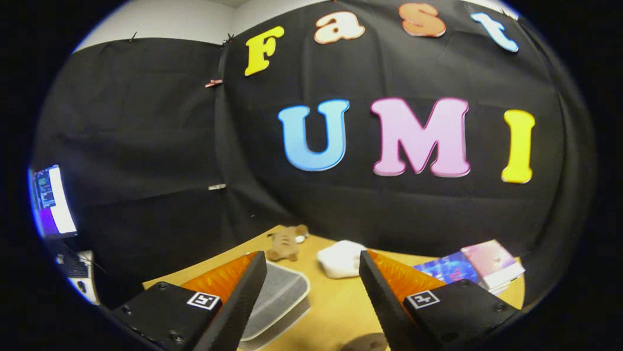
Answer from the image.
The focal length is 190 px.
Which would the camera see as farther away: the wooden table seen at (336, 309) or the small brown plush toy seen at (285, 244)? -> small brown plush toy
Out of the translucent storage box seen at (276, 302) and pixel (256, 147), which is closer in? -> translucent storage box seen at (276, 302)
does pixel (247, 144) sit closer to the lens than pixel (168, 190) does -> No.
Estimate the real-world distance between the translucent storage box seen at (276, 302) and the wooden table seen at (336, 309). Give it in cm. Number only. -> 21.3
